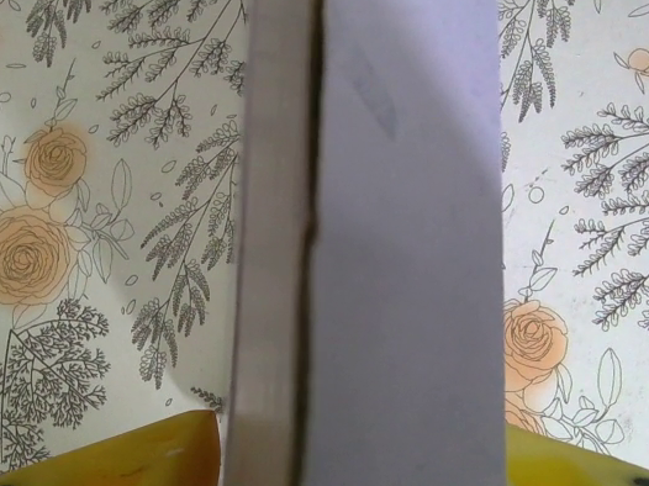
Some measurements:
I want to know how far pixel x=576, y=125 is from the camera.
I'd estimate 7.5 inches.
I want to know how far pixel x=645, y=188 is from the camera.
I'd estimate 7.3 inches.
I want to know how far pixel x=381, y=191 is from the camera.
I'd estimate 2.5 inches.
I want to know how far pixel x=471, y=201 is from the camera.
I'd estimate 2.5 inches.
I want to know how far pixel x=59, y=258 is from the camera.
I'd estimate 7.4 inches.
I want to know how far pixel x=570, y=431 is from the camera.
I'd estimate 6.8 inches.
